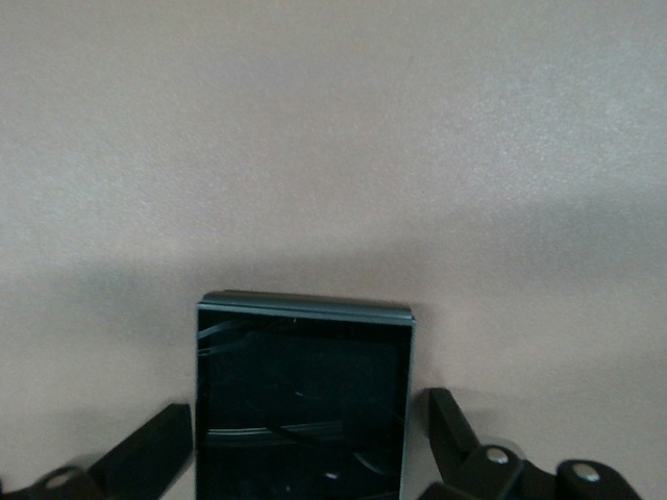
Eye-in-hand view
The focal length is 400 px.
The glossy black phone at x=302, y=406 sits 32 millimeters from the gripper's fingertips.
